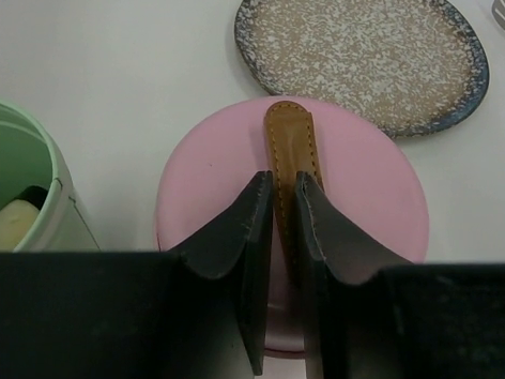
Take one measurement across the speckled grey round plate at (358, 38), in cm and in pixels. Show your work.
True span ≈ 27.3 cm
Edge pixels: (242, 2), (486, 88)
Span in pixels = √((486 - 242)² + (88 - 2)²) = 259 px
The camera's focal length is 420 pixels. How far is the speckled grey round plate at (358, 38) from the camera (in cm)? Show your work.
Distance = focal length · true span / span in pixels = 420 · 27.3 / 259 = 44.3 cm
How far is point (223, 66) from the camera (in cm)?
42.4
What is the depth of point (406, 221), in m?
0.154
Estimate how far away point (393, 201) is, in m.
0.158
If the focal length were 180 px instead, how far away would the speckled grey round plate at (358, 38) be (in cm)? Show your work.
Distance = focal length · true span / span in pixels = 180 · 27.3 / 259 = 19.0 cm
